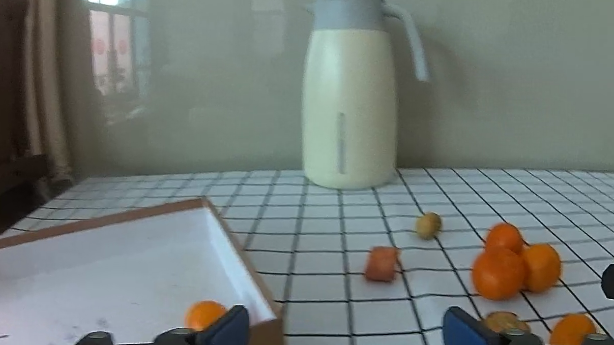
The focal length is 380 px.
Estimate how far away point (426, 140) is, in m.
0.621
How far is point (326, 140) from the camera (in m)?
0.483
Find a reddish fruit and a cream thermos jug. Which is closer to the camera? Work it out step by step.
Reddish fruit: pixel (381, 264), depth ≈ 29.3 cm
Cream thermos jug: pixel (350, 99), depth ≈ 46.0 cm
Compare the depths: 29.3 < 46.0
Answer: reddish fruit
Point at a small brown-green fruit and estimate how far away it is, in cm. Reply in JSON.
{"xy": [429, 225], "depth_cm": 36.3}
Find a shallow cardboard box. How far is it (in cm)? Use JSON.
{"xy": [256, 277], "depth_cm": 22.8}
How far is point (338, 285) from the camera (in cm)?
29.9
